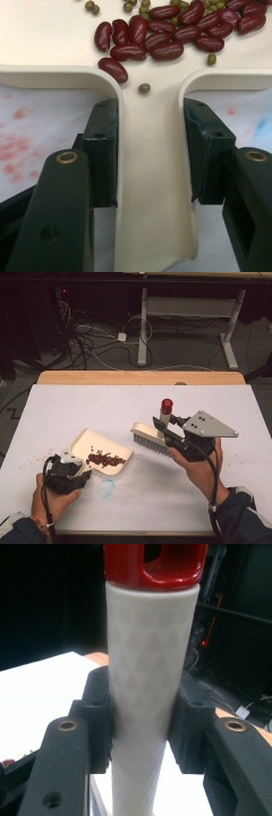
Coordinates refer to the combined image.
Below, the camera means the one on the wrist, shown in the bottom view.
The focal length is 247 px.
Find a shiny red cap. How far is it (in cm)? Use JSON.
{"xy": [155, 563], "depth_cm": 6.2}
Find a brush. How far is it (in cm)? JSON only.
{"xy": [150, 667], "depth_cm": 7.2}
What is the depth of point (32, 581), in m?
1.17
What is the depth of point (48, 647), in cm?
139.5
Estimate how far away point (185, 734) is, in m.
0.08
